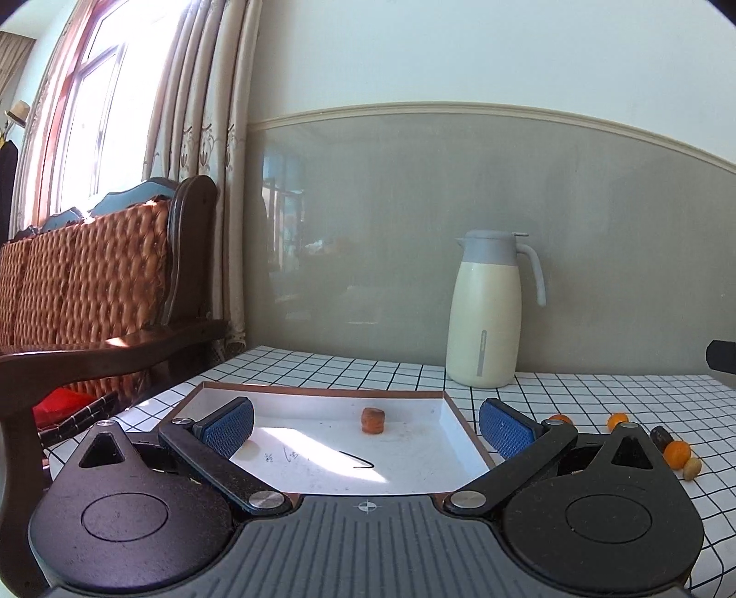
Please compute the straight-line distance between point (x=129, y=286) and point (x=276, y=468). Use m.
Measured in 3D, the distance from point (x=129, y=286) to point (x=276, y=468) is 0.578 metres.
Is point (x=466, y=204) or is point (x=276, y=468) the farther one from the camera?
In this photo, of point (x=466, y=204) and point (x=276, y=468), the more distant one is point (x=466, y=204).
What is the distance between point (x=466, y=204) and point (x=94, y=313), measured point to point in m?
distance from point (x=466, y=204) to point (x=94, y=313) is roughly 0.903 metres
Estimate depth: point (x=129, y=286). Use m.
Point (x=129, y=286) sits 0.631 metres from the camera.
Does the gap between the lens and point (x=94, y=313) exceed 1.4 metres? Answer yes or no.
no
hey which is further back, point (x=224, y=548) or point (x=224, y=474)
Comparing point (x=224, y=474) and point (x=224, y=548), the more distant object is point (x=224, y=474).
